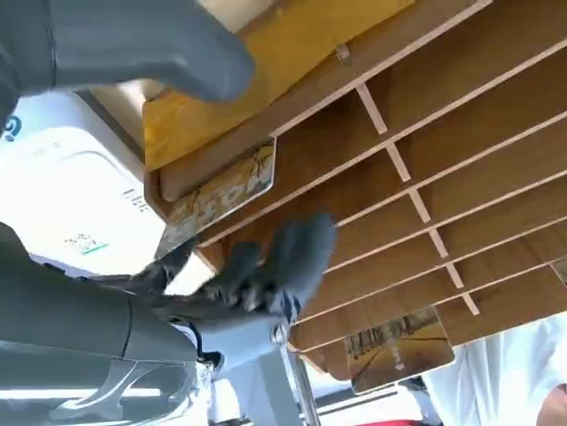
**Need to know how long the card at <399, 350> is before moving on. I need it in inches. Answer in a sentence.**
The true length of the card at <399, 350>, not its pixel size, is 2.0 in.

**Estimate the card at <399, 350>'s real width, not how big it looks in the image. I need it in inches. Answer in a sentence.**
To fit around the card at <399, 350>, the fingers should spread 1.2 in.

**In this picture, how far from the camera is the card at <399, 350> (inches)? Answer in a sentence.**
Seen from the camera, the card at <399, 350> lies at a depth of 7.7 in.

